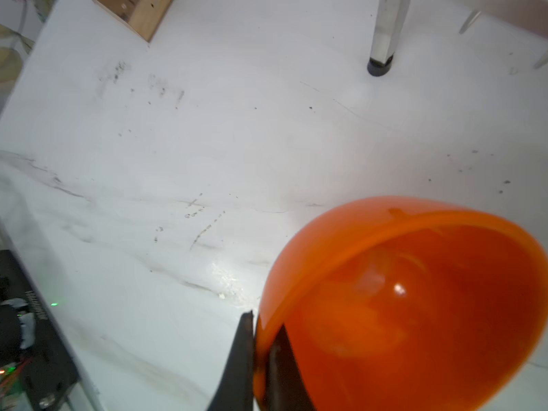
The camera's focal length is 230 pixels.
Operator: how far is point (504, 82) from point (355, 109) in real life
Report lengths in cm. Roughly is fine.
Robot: 9 cm
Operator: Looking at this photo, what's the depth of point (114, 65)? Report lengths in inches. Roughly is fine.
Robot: 9 in
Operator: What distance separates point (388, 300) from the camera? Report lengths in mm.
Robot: 129 mm
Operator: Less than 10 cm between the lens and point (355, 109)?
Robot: no
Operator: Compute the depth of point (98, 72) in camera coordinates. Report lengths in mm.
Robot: 247 mm
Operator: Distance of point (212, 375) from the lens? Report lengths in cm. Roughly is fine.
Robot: 20 cm
